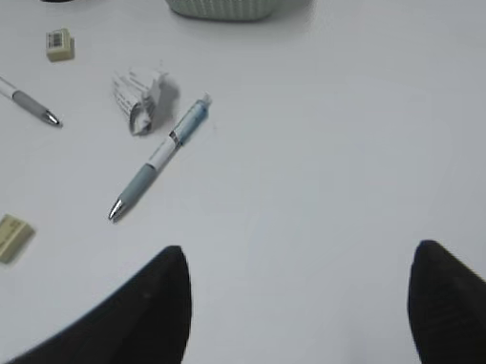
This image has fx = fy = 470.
1. What's the straight distance from the eraser located at 60,50 over to the pale blue pen located at 196,115? Roughly is fine.
roughly 16 centimeters
2. I need the width of the eraser located at 60,50. Roughly is fine.
roughly 2 centimeters
